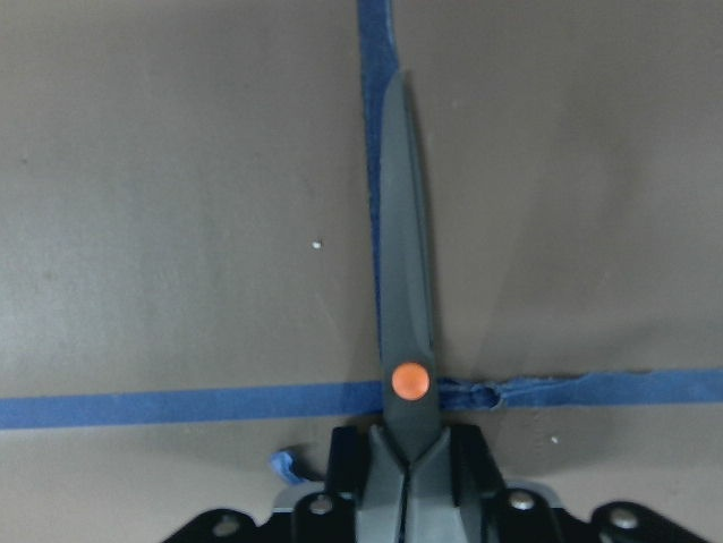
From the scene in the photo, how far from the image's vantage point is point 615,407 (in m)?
0.148

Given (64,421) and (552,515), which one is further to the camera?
(64,421)

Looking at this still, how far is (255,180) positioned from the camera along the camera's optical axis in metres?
0.145

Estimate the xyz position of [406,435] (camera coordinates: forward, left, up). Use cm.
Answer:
(14.1, -1.2, -4.4)

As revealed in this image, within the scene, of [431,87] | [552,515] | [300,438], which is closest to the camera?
[552,515]

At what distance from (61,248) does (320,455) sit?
0.314ft

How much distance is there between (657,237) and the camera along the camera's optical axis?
13.9 centimetres

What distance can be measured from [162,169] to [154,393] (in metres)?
0.066

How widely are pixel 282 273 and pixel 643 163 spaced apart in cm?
10.0

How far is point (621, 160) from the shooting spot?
13.6 centimetres

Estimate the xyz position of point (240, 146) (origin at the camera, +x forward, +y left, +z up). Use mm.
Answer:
(143, 32, 34)

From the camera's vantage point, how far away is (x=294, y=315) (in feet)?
0.495

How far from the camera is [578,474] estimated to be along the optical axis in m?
0.153

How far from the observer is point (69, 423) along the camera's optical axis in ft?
0.534

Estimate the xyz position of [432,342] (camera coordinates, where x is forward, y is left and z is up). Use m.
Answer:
(0.146, -0.020, -0.020)

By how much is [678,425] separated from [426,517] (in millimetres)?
76

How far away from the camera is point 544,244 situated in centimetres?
14.1

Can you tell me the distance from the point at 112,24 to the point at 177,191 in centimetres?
4.6

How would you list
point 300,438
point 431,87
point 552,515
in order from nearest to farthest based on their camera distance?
point 552,515 < point 431,87 < point 300,438

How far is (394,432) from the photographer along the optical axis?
142 millimetres

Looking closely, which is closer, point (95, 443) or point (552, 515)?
point (552, 515)

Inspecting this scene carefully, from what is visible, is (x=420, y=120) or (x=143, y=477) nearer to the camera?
(x=420, y=120)

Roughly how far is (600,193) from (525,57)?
1.57 inches
